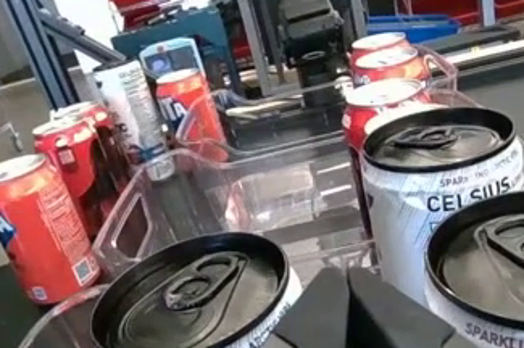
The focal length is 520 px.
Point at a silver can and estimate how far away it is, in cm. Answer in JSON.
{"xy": [445, 158], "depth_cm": 17.2}
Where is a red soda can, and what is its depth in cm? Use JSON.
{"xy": [381, 41], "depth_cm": 49.6}
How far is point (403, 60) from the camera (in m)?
0.437
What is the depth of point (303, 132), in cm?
72.8
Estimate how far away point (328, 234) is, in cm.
46.2
